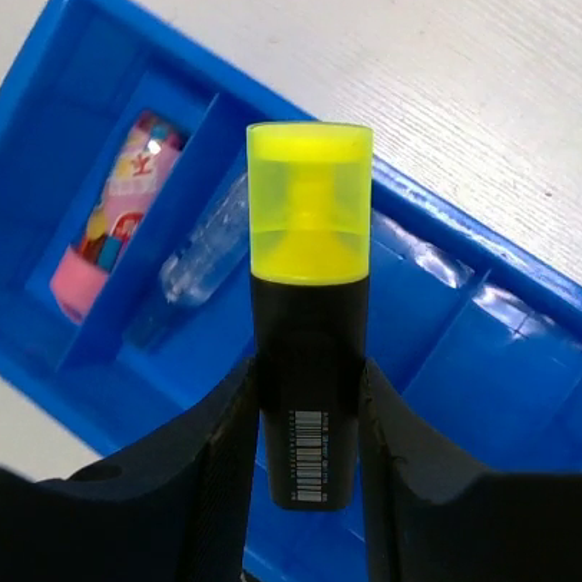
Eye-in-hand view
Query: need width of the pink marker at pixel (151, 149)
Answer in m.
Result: 0.028 metres
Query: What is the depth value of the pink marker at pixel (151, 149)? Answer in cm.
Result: 31.0 centimetres
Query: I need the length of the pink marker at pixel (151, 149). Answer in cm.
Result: 12.4 centimetres
